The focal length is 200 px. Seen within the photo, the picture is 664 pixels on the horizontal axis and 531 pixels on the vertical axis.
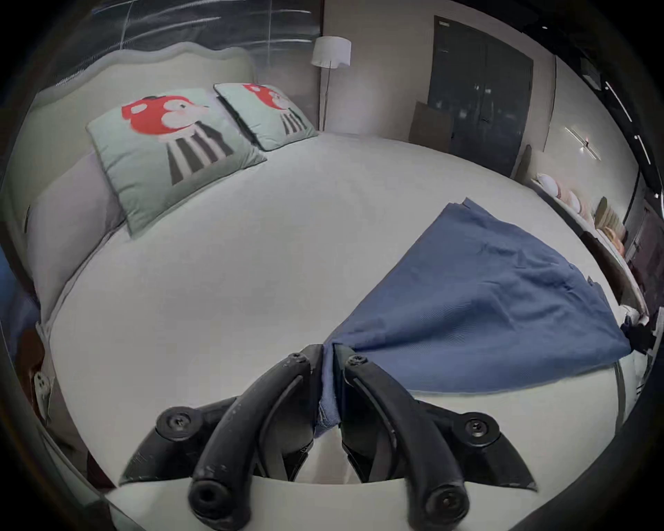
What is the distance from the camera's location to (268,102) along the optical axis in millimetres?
599

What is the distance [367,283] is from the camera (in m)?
0.20

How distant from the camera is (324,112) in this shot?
2.04 metres

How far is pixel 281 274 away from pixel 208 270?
0.09m

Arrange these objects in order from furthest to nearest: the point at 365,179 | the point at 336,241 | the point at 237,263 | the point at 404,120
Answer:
the point at 404,120
the point at 365,179
the point at 336,241
the point at 237,263

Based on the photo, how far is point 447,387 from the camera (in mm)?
118

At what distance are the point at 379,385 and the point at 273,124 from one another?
84.3 cm

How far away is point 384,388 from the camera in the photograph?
6.7 cm

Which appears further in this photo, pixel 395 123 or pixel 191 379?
pixel 395 123

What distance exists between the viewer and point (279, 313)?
0.560 feet

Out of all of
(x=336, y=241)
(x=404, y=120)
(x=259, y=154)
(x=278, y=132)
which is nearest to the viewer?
(x=336, y=241)

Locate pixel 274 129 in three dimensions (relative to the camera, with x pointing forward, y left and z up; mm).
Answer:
(619, 225, 522)

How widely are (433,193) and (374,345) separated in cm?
38.6

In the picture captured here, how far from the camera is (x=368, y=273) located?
20.8 cm

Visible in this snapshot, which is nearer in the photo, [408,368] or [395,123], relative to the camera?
[408,368]

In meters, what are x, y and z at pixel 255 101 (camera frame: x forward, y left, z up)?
(0.558, 0.306, 0.649)

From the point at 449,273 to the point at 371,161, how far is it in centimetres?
47.1

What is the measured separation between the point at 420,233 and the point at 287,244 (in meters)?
0.19

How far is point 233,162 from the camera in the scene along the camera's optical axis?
0.41 meters

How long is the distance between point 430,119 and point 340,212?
176.8 centimetres

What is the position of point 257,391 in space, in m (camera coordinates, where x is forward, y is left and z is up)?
(0.063, 0.029, -0.049)

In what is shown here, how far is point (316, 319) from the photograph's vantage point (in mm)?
168
